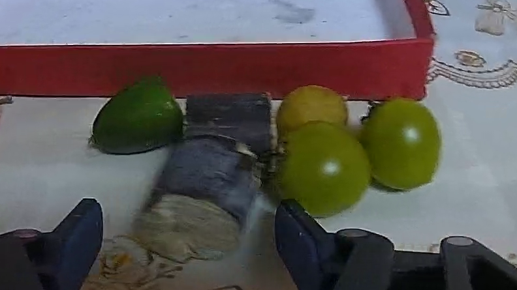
**Question:** Would it be wrong to say the green avocado-like fruit at (138,116) is in the left half of the picture?
1: yes
2: no
**Answer:** 2

**Question:** Suppose someone pokes the red tray at (155,67) so it slides right in the picture; does it go toward the centre or away from the centre of the frame?
1: away from the centre
2: toward the centre
**Answer:** 2

**Question:** If the yellow fruit at (311,109) slid into the green avocado-like fruit at (138,116), which way would the green avocado-like fruit at (138,116) get knocked from the camera's view, right or left?
1: left
2: right
**Answer:** 1

**Question:** If you faced the camera, which of your ears, left or right, would be farther from the red tray at (155,67)?
1: left
2: right
**Answer:** 1

